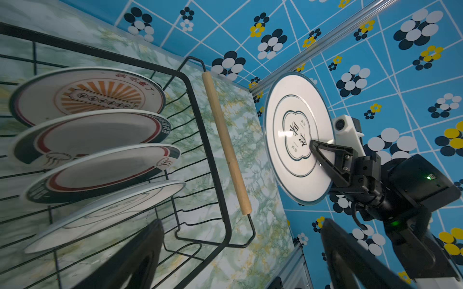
<question>Which side, right or left, should the arm veer to avoid clipping the pale plate at (66,137)?</question>
<answer>right</answer>
<question>Turning the camera which way, left or right, would fail to move the pale plate at (66,137) toward the centre of the frame?</question>
<answer>right</answer>
